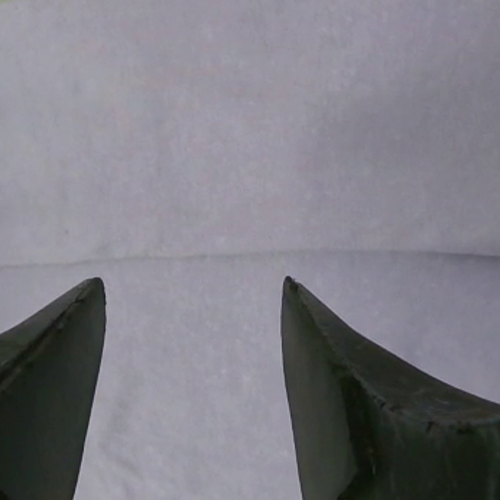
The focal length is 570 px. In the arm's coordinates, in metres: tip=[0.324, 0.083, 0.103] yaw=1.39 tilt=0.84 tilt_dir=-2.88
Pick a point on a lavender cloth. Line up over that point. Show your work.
Lavender cloth: at (188, 487)
Spot straight below the gripper: (296, 242)
Offset right in the image ≈ -0.050 m
Offset up in the image ≈ -0.122 m
Image right, in the arm's axes = (cos(yaw), sin(yaw)) = (cos(1.39), sin(1.39)) = (0.180, 0.984)
Image up, in the arm's axes = (-sin(yaw), cos(yaw)) = (-0.984, 0.180)
Move = offset right × image right + offset up × image up = -0.050 × (0.180, 0.984) + (-0.122) × (-0.984, 0.180) = (0.111, -0.071) m
Goal = tip + move = (0.324, 0.083) + (0.111, -0.071) = (0.435, 0.012) m
Length of the move = √(0.111² + (-0.071)²) = 0.132 m
Lined up before moving (within 0.02 m)? 0.132 ≥ 0.02, so no
